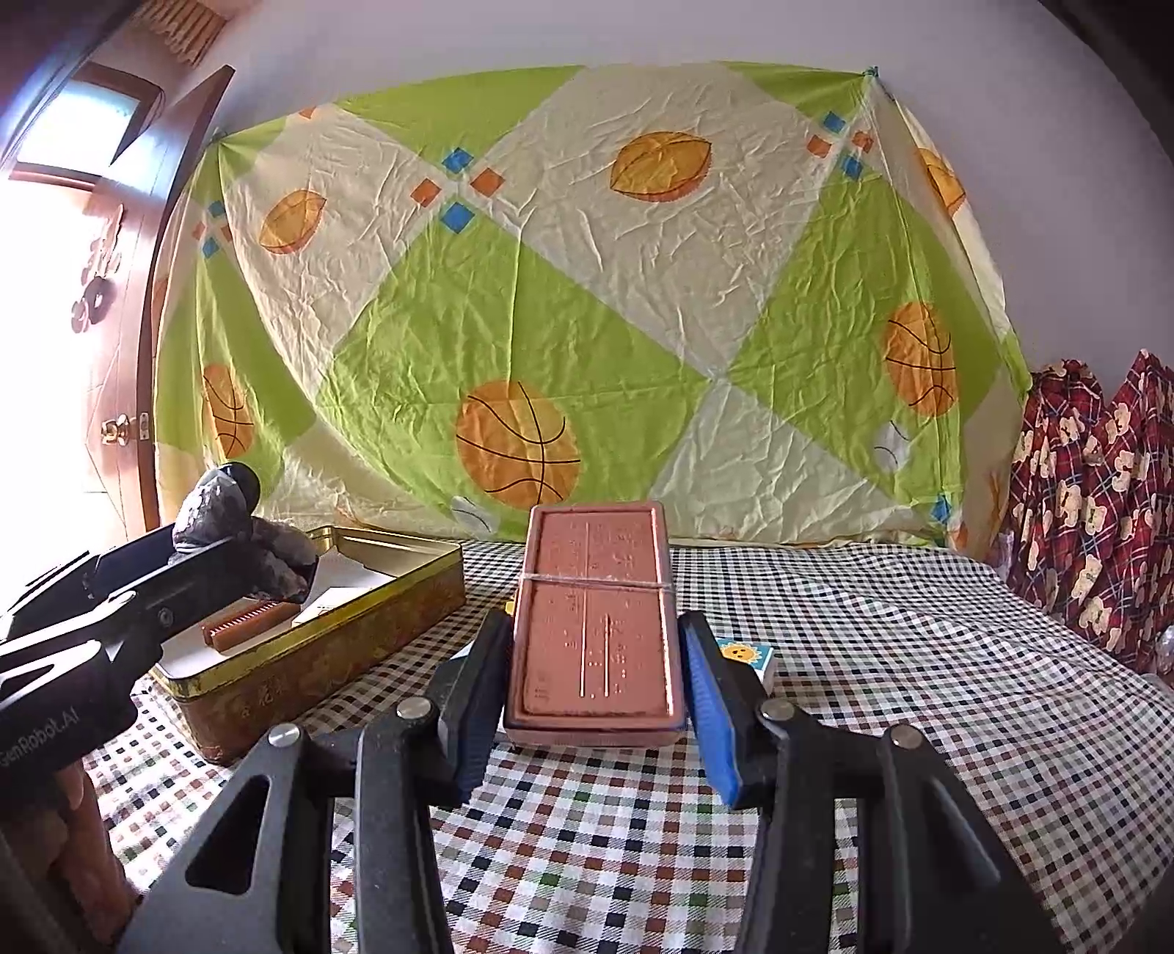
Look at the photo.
How wide does the brown case measure? In centimetres, please. Just the number.

4.2

